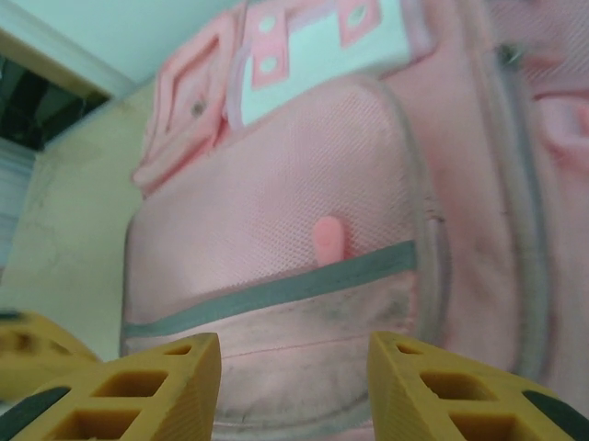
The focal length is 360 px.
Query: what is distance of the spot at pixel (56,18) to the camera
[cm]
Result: That's 49.2 cm.
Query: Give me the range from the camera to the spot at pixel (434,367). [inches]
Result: About 2.9 in.
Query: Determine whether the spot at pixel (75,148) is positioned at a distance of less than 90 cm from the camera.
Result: Yes.
